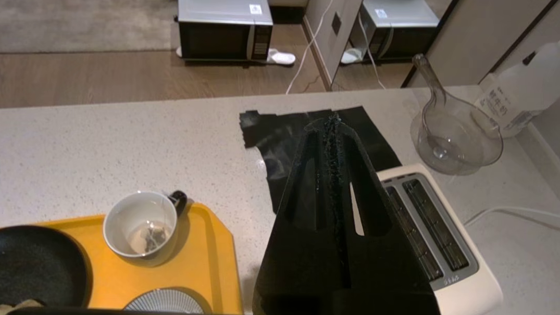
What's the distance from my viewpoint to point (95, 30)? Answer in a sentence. In this image, the depth of point (95, 30) is roughly 76.8 in.
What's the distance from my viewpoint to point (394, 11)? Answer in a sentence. In this image, the depth of point (394, 11) is roughly 85.5 in.
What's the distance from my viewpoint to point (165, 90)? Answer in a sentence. In this image, the depth of point (165, 90) is roughly 70.0 in.
